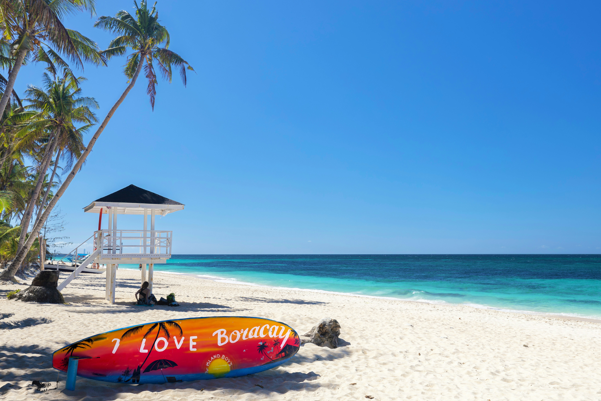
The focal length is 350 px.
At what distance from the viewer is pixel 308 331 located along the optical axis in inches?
329

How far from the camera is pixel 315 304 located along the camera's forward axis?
48.9ft

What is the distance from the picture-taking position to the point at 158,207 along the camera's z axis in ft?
39.8

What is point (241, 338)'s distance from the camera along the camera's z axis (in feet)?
17.9

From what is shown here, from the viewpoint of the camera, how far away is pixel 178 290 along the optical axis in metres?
20.4

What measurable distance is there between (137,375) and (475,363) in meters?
5.83

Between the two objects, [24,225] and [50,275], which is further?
[24,225]

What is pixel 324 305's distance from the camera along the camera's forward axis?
1462 centimetres

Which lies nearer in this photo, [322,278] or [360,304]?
[360,304]

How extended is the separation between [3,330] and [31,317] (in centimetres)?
114

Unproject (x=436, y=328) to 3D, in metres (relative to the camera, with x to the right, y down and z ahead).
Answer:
(3.72, 3.51, 9.68)

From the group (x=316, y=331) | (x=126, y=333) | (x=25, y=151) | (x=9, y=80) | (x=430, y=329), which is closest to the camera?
(x=126, y=333)

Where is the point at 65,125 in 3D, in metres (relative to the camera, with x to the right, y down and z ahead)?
(-11.53, -3.69, 17.73)

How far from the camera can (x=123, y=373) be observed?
4.81 meters

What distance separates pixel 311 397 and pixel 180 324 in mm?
2091

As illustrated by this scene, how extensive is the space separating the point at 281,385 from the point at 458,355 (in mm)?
4022

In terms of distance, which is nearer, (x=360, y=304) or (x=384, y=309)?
(x=384, y=309)

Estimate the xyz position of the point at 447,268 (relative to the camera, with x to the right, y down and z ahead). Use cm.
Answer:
(2246, 1034, 5368)

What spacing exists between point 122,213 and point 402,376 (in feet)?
40.4

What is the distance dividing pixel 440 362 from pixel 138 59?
1756 cm

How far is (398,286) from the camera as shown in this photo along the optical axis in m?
28.9

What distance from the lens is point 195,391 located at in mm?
4821

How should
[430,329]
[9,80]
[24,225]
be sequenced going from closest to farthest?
1. [430,329]
2. [9,80]
3. [24,225]
